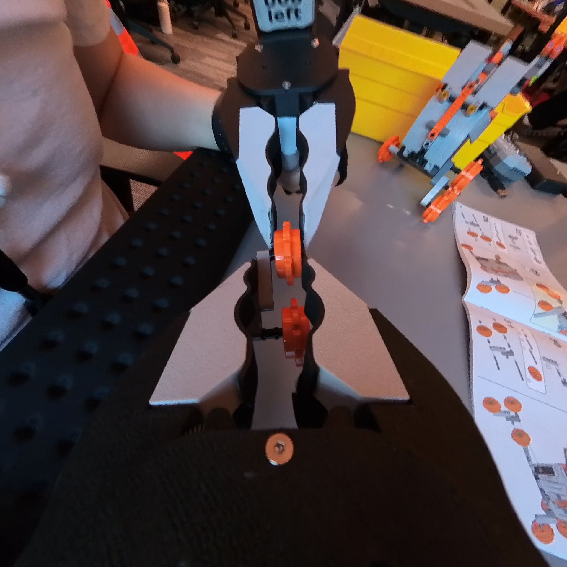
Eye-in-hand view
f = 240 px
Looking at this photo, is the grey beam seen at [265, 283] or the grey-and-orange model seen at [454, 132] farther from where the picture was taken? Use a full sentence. Of the two, the grey beam seen at [265, 283] and the grey-and-orange model seen at [454, 132], the farther is the grey-and-orange model.
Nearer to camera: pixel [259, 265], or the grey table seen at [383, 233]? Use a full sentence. Between pixel [259, 265] and the grey table seen at [383, 233], the one more in the foreground is pixel [259, 265].
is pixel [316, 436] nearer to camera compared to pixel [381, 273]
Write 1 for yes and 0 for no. 1
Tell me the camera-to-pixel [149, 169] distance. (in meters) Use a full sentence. Pixel [149, 169] sits 0.397 m from the camera.
